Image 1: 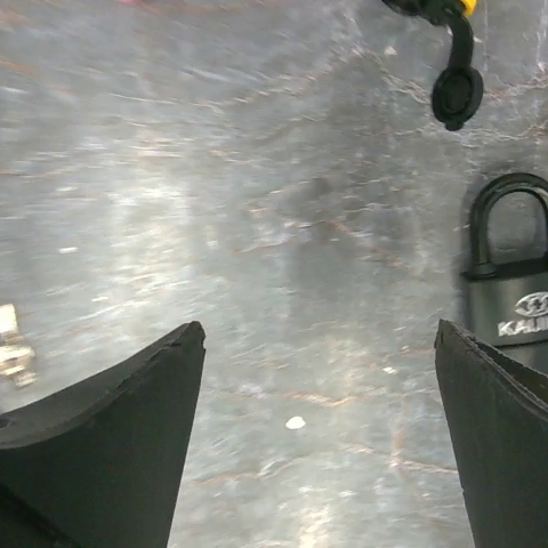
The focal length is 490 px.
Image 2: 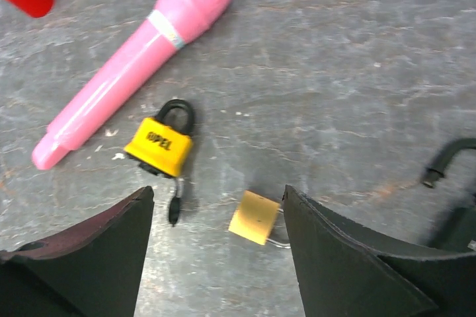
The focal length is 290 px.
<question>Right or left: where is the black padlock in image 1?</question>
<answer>right</answer>
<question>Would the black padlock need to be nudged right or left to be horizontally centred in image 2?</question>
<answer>left</answer>
